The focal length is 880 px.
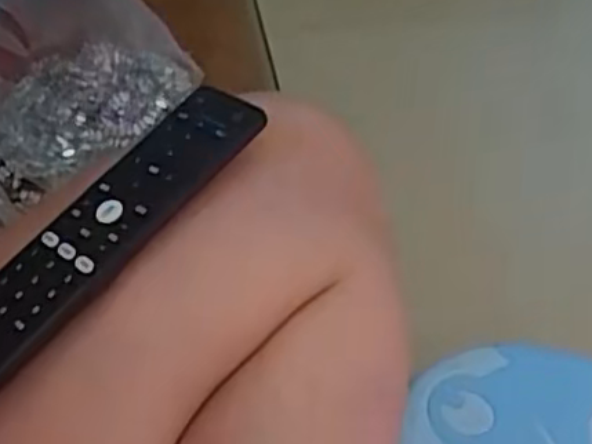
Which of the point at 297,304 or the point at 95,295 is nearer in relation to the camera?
the point at 95,295

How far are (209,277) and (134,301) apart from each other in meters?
0.033

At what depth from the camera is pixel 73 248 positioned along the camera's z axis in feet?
1.125

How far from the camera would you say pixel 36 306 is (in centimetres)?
32.7

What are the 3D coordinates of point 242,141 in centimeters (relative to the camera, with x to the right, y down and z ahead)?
(-2.3, -3.4, 36.9)

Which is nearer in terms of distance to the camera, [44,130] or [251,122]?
[251,122]

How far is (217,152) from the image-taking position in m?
0.363

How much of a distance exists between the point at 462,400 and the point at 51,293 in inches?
21.15

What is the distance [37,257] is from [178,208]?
0.200 feet

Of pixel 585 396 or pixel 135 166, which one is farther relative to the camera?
pixel 585 396

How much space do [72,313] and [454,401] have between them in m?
0.529

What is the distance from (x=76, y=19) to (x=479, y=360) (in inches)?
18.52

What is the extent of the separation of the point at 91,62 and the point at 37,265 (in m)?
0.420

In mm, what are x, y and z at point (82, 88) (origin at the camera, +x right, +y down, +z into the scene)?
(-180, -113, 721)

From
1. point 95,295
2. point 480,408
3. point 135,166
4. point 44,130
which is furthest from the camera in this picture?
point 480,408

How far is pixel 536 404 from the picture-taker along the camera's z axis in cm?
80.4

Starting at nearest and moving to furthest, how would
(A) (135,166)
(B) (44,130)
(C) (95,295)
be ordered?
(C) (95,295), (A) (135,166), (B) (44,130)

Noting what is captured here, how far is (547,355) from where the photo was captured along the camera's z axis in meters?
0.833

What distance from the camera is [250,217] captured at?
36.4 cm

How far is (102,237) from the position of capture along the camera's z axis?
345 mm

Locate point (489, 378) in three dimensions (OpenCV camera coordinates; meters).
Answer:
(0.166, 0.139, 0.822)

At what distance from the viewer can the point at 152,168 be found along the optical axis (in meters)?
0.365

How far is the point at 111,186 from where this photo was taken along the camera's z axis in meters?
0.361
